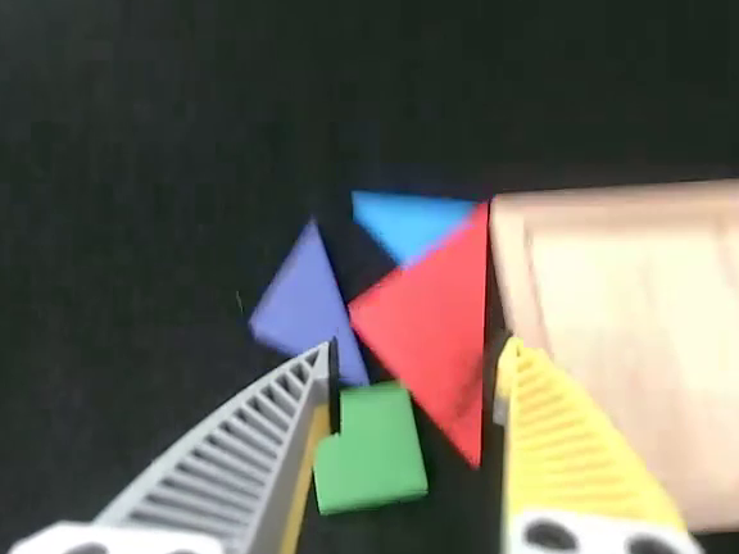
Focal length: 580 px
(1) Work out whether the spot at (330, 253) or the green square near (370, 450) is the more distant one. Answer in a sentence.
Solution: In this photo, of the spot at (330, 253) and the green square near (370, 450), the more distant one is the spot at (330, 253).
